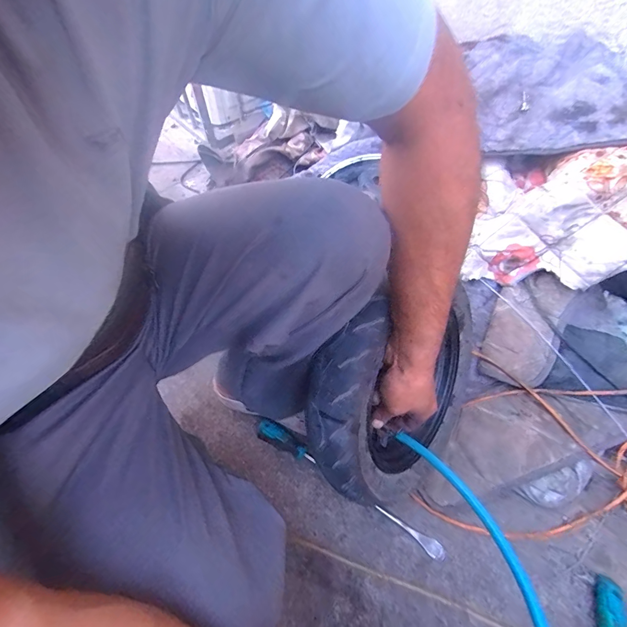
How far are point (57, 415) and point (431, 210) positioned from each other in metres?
0.38

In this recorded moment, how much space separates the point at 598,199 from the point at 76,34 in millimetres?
785

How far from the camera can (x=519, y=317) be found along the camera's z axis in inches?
27.34

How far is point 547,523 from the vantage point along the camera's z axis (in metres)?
0.59

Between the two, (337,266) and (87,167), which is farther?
(337,266)

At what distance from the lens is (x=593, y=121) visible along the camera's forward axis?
2.258 feet

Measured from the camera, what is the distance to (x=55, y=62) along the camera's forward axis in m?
0.17

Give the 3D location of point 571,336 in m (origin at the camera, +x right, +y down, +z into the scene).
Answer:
(0.487, 0.043, 0.673)

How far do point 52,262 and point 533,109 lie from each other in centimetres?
92.9

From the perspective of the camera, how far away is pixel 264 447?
68.3 cm

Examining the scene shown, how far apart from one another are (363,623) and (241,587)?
331 mm

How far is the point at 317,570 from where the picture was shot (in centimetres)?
56.5

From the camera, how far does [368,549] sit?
0.58 m

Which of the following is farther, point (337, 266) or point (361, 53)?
point (337, 266)

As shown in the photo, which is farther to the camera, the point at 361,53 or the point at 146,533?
the point at 146,533

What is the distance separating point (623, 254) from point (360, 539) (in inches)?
25.79

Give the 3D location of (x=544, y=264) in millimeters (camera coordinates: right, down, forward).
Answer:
(450, -96, 693)

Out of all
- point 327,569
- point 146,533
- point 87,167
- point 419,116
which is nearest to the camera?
point 87,167

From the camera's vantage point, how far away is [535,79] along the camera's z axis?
2.582ft

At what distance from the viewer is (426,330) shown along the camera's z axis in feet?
1.22

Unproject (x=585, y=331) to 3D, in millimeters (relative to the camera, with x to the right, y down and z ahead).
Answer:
(525, 35, 689)

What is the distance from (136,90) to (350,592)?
671 mm

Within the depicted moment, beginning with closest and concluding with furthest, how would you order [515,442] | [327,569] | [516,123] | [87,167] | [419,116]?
[87,167] → [419,116] → [327,569] → [515,442] → [516,123]
